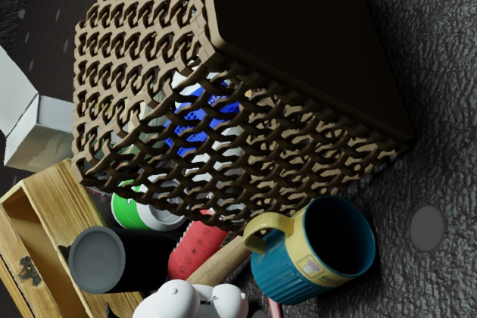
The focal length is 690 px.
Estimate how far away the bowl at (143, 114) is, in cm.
120.2
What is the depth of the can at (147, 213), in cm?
108.4
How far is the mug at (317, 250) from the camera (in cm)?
69.3
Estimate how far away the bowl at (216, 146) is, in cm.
91.0
